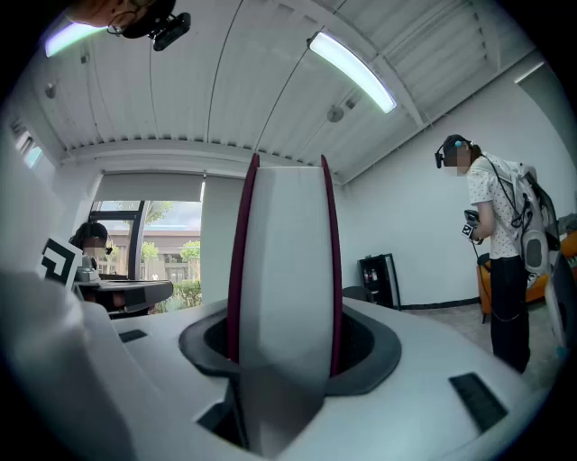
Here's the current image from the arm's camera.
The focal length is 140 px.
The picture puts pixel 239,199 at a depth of 1.9m.
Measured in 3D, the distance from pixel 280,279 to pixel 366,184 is 3.1m.
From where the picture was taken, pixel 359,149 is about 2.1m away.
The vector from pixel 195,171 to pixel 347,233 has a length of 2.8m.
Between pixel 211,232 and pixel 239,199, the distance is 0.6m.
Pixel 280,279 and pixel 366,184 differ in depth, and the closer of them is pixel 280,279.
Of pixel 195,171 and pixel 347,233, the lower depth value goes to pixel 195,171.
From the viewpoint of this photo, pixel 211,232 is 1.6m away.
